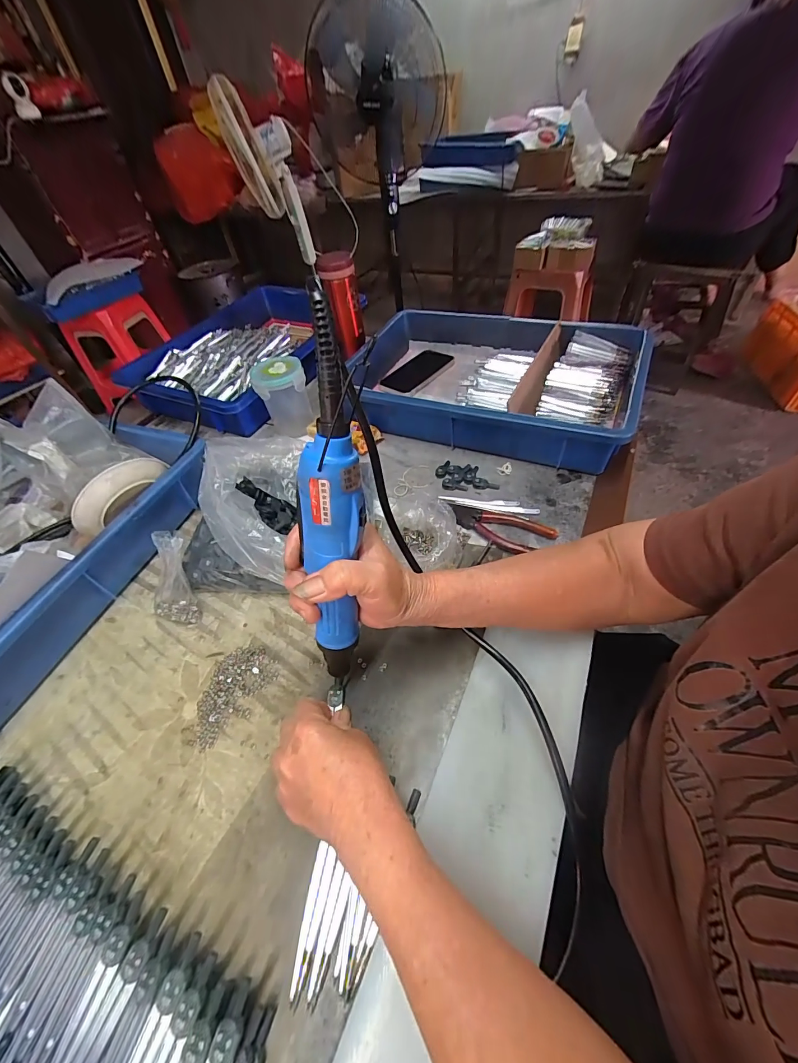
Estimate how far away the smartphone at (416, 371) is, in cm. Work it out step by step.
Edge pixels: (379, 384), (453, 358)
Actual size across the line of sight ≈ 14.6 cm
Size in pixels = √((453 - 379)² + (384 - 358)²) = 78 px
Focal length ≈ 380 px
Depth = focal length · actual size / size in pixels = 380 · 14.6 / 78 = 71.1 cm
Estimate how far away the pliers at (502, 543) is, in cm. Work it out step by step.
Edge pixels: (447, 500), (557, 537)
Actual size across the line of sight ≈ 13.8 cm
Size in pixels = √((557 - 447)² + (537 - 500)²) = 116 px
Depth = focal length · actual size / size in pixels = 380 · 13.8 / 116 = 45.2 cm
